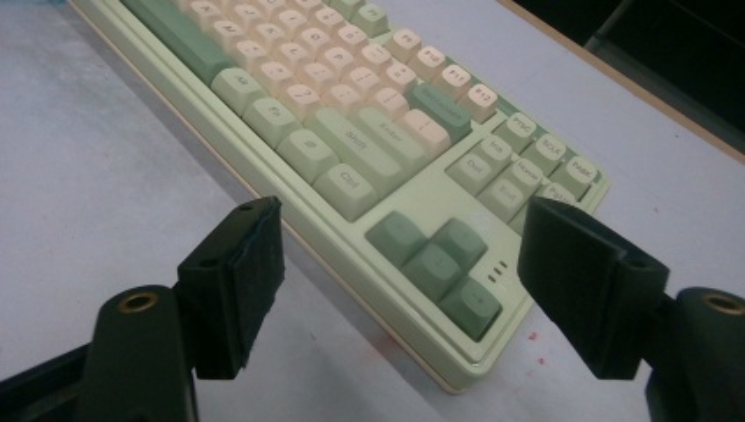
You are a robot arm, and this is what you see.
Do you think the Ctrl key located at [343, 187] is too wide for the gripper fingers if they open to 10 mm?
1) Yes 2) No
1) Yes
Going from the Ctrl key located at [343, 187] to the space bar located at [195, 48], what are the camera-frame left/right, up/down and forward/back distances?
1) left 71 mm, up 67 mm, forward 24 mm 2) right 71 mm, down 67 mm, forward 24 mm 3) left 71 mm, down 67 mm, forward 24 mm 4) right 71 mm, up 67 mm, forward 24 mm
1) left 71 mm, up 67 mm, forward 24 mm
Which side is the keyboard located at [352, 123] on compared to the space bar in the image, right or left?
1) right 2) left
1) right
For moving the keyboard located at [352, 123] to the space bar, state the direction in the image: up or down.
1) down 2) up
2) up
